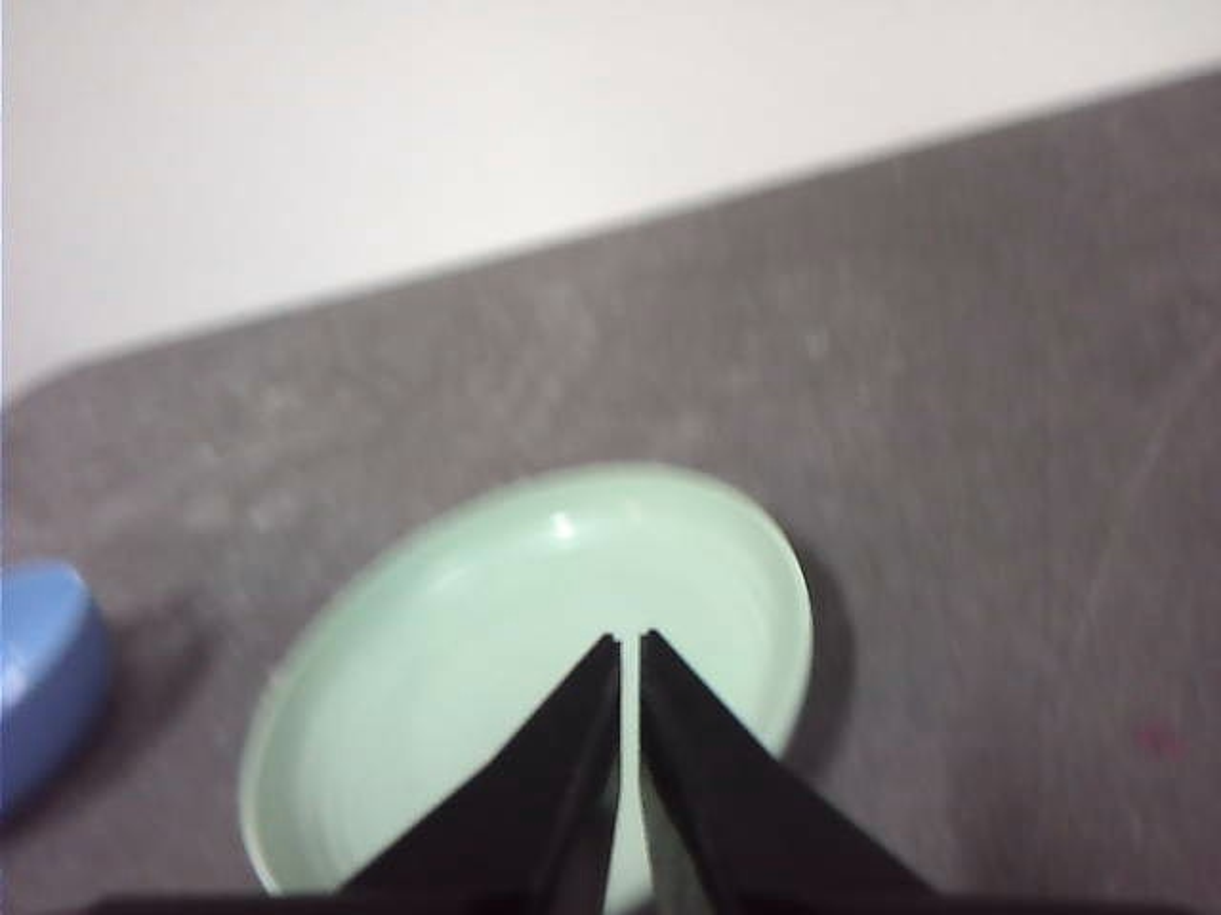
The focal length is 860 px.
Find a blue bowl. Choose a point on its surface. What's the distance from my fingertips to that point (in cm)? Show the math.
Where the fingertips would meet: at (632, 661), depth ≈ 12.3 cm
Blue bowl: at (42, 677), depth ≈ 33.2 cm
Forward = object depth − fingertip depth = 33.2 − 12.3 = 20.9 cm
Right of the fingertips ≈ -22.6 cm
Down from the fingertips ≈ 5.6 cm
Straight-line distance = √(forward² + right² + down²) = √(20.9² + (-22.6)² + 5.6²) = 31.3 cm
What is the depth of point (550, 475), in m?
0.44
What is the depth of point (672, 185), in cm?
69.0
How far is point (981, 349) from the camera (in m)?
0.41
